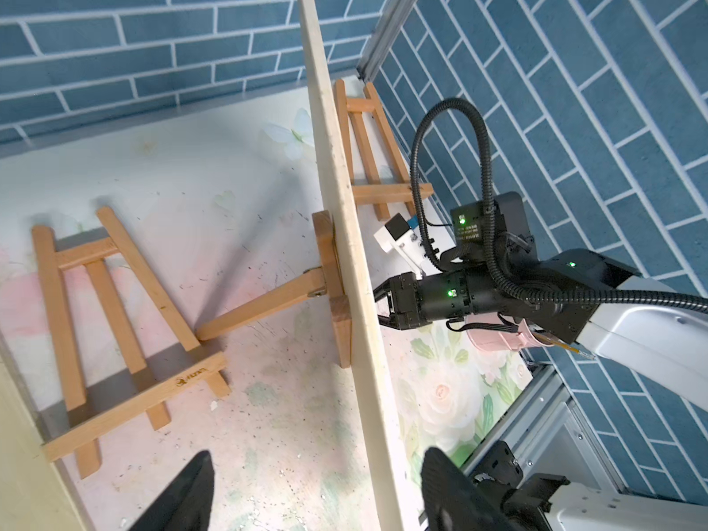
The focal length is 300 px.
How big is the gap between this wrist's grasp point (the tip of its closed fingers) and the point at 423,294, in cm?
30.7

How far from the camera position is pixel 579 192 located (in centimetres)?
54.8

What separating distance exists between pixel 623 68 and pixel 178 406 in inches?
28.41

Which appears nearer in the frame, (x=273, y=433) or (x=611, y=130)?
(x=273, y=433)

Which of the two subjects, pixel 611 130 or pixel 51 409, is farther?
pixel 611 130

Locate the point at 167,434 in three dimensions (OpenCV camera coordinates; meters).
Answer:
(-0.235, 0.199, 0.336)

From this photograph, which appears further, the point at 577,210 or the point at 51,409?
the point at 577,210

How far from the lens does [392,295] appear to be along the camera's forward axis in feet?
1.277

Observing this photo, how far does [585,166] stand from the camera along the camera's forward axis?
0.529 metres

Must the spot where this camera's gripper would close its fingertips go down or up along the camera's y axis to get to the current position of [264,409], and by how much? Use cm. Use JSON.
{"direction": "down", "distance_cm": 13.5}

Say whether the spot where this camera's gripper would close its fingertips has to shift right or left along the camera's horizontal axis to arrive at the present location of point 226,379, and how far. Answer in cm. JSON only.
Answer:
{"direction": "left", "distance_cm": 16.6}

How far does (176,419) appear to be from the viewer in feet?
1.135

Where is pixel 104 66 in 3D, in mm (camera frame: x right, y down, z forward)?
(-325, -243, 366)

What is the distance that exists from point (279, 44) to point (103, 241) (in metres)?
0.407

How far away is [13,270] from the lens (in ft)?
1.024

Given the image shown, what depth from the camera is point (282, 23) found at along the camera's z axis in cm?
48.1

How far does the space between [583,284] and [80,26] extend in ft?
1.900

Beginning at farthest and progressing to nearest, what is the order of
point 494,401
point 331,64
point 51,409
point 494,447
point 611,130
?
point 331,64 > point 494,401 > point 494,447 > point 611,130 > point 51,409

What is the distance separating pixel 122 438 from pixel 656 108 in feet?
2.559

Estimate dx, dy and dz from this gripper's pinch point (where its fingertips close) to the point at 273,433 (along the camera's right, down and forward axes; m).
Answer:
(-0.103, 0.165, 0.303)

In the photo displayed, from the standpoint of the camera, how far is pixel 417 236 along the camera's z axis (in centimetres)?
40.4

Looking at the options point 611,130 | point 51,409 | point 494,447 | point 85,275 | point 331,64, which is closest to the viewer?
point 51,409

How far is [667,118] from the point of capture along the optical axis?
45.1 centimetres

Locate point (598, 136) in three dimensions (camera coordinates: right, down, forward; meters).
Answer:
(0.358, -0.177, 0.505)

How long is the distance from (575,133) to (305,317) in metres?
0.500

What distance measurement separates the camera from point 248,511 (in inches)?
13.93

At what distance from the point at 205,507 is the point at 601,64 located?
2.083ft
